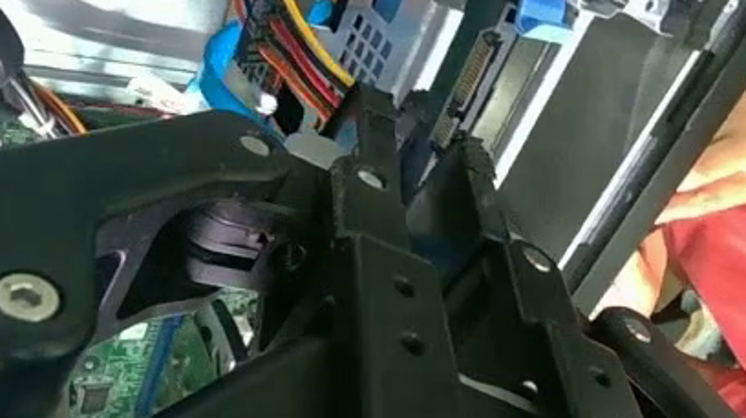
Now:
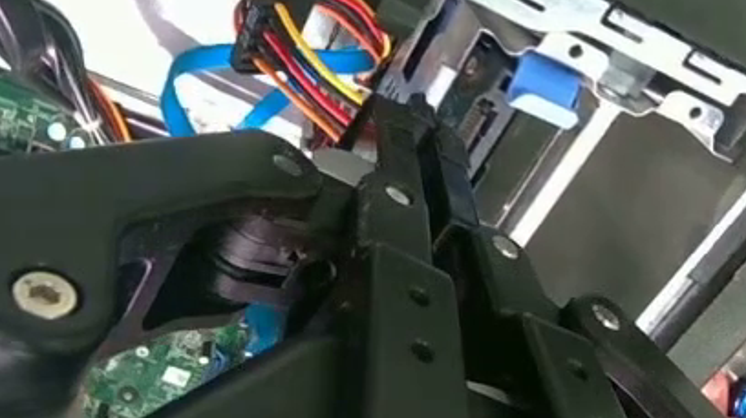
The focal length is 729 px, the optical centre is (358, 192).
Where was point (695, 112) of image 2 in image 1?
[649, 5]
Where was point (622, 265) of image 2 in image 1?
[564, 129]
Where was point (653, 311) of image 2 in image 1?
[624, 167]
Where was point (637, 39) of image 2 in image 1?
out of view
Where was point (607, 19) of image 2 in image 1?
out of view
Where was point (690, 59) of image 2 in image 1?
out of view
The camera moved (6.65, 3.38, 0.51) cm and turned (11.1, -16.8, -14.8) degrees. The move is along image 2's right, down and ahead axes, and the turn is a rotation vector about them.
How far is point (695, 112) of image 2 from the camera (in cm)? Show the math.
In image 1: (649, 5)
Lens distortion: small
Without the rotation = (649, 5) rotated by (-11.1, 16.8, 14.8) degrees = (955, 252)
Shift in x = 955 - 695 = 260 px
Pixels from centre = 955 - 358 = 597 px
Depth = (focal length × move right - pixels from centre × move ahead) / shift = (729 × 6.65 - 597 × 0.51) / 260 = (4847.85 - 304.47) / 260 = 4543.38 / 260 = 17.5 cm
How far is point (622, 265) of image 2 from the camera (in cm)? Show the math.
In image 1: (564, 129)
Lens distortion: small
Without the rotation = (564, 129) rotated by (-11.1, 16.8, 14.8) degrees = (817, 365)
Shift in x = 817 - 622 = 195 px
Pixels from centre = 817 - 358 = 459 px
Depth = (focal length × move right - pixels from centre × move ahead) / shift = (729 × 6.65 - 459 × 0.51) / 195 = (4847.85 - 234.09) / 195 = 4613.76 / 195 = 23.7 cm
